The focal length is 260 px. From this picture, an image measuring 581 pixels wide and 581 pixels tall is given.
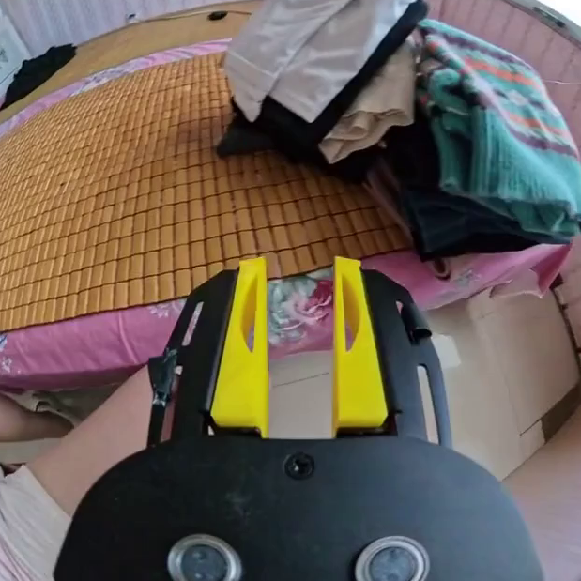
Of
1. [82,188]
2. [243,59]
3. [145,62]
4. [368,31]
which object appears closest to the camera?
[368,31]

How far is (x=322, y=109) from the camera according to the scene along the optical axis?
1.074 ft

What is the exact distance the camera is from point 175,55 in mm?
694

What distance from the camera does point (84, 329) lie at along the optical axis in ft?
1.144

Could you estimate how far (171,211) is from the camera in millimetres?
419

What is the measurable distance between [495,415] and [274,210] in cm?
119.6

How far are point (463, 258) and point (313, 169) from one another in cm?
30.6

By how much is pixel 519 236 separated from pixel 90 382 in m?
0.787

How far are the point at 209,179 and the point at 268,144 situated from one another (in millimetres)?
136

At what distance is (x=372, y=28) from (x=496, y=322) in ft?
4.031

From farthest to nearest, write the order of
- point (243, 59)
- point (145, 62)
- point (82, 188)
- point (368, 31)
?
point (145, 62) → point (82, 188) → point (243, 59) → point (368, 31)

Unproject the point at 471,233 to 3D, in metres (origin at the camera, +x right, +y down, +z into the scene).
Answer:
(0.261, -0.077, 0.319)

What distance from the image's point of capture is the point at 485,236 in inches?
12.67

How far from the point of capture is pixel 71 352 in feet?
1.139

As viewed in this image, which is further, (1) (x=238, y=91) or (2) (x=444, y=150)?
(1) (x=238, y=91)

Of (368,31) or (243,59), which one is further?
(243,59)

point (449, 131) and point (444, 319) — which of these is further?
point (444, 319)

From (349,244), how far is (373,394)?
354 mm

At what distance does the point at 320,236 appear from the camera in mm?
404

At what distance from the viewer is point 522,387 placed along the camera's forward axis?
34.74 inches

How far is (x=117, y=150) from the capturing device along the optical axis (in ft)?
1.611

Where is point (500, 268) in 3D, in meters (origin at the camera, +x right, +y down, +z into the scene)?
(0.361, -0.027, 0.364)

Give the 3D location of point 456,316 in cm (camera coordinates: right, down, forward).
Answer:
(70.5, 12.7, 99.1)
